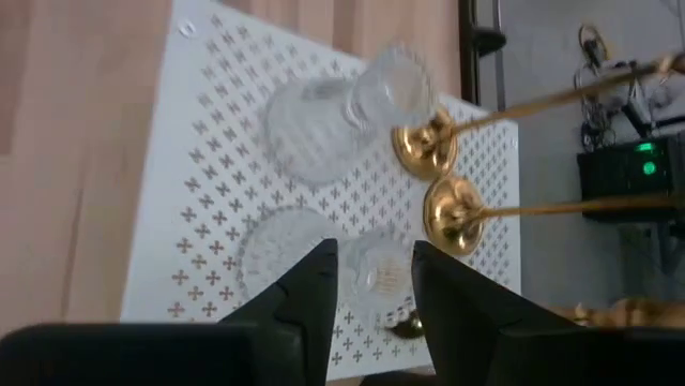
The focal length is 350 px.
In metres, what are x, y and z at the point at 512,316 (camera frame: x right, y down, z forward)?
(0.029, 0.021, 0.060)

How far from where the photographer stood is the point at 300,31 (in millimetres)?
385

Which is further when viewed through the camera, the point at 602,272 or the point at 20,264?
the point at 602,272

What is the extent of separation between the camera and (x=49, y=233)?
9.99 inches

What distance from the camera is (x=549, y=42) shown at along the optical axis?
2.447 meters

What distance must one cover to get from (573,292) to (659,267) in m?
1.227

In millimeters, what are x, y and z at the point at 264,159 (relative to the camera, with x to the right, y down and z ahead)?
(-46, -22, 205)

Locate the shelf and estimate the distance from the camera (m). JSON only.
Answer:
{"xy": [193, 161], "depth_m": 0.183}

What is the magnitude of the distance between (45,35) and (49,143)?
8.2cm

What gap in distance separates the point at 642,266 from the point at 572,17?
2.047m

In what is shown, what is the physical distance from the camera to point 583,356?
39 millimetres

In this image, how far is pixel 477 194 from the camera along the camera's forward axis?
0.950 feet

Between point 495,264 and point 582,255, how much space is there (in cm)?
255.2

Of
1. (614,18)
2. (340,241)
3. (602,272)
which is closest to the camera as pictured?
(340,241)

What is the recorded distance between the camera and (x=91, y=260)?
10.44 inches

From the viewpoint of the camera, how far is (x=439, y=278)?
7.9 centimetres

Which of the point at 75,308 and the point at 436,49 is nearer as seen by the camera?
the point at 75,308

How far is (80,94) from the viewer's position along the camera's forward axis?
27.2 centimetres
